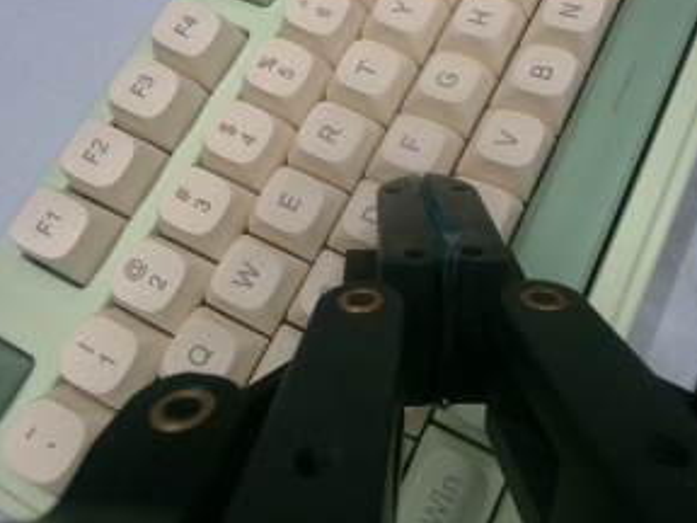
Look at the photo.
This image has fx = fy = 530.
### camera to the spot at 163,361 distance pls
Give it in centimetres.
11.3 cm

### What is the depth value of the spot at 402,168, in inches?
4.5 in

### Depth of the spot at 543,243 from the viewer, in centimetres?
10.6 cm

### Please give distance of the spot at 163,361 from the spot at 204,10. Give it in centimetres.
8.6 cm

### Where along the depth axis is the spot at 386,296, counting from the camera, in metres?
0.077 m

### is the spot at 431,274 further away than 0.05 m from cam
yes

